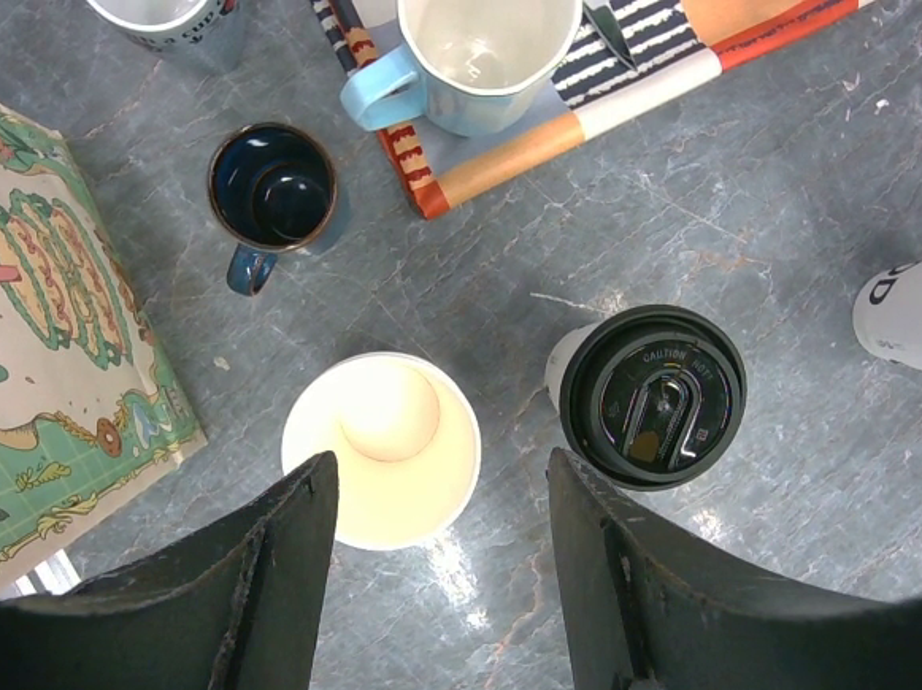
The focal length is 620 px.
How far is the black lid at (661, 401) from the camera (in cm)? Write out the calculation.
True span ≈ 8.3 cm
Endpoints: (584, 341), (724, 450)
Span in pixels = √((724 - 584)² + (450 - 341)²) = 177 px
Distance from the camera = focal length · true span / span in pixels = 620 · 8.3 / 177 = 29.1 cm
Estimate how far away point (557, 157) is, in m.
0.39
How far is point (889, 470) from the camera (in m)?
0.43
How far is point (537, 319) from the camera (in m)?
0.40
